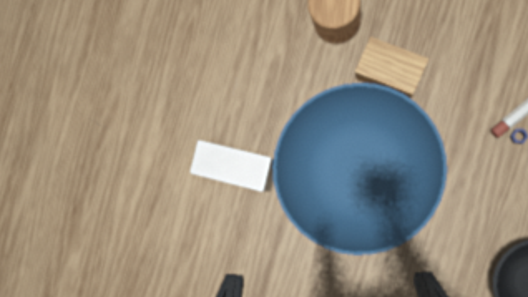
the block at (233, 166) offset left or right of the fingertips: left: 7 centimeters
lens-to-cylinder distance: 39 centimeters
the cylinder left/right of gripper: right
